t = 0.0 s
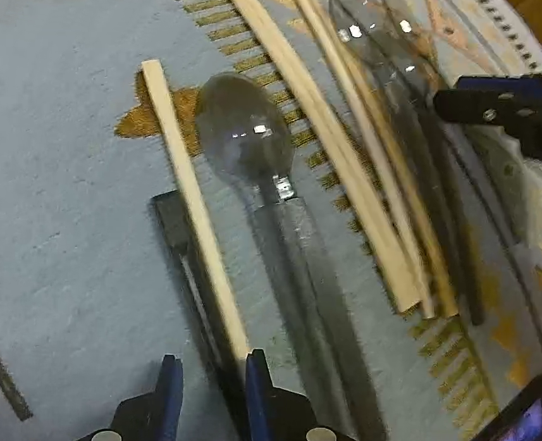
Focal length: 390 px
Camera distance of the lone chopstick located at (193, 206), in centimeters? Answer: 14.1
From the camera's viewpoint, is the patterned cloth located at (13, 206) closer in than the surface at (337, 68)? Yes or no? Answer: yes
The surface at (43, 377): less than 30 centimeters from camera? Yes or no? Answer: yes
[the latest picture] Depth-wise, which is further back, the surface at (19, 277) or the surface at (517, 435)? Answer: surface at (517, 435)
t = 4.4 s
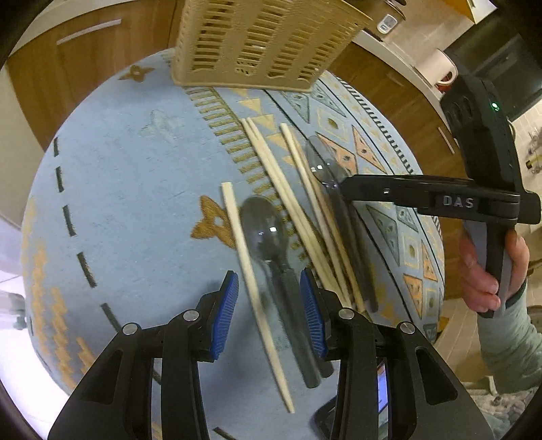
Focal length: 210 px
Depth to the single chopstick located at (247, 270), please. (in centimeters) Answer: 14.8
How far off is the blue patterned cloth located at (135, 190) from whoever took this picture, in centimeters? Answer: 13.0
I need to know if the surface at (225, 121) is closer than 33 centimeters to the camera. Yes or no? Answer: yes
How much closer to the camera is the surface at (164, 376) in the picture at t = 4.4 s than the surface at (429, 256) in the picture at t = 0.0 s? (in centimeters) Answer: 12.7
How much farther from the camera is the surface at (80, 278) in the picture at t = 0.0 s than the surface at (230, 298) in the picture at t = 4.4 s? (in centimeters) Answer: 2.1
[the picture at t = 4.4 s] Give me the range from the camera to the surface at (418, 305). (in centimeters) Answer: 22.3
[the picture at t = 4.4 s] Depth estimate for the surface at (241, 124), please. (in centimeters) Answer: 18.5
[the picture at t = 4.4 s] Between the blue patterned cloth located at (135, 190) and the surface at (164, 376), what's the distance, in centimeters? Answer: 13.1
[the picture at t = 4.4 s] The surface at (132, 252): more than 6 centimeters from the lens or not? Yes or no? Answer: yes
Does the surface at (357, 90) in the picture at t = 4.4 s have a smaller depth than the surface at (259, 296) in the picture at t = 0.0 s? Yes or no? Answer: no
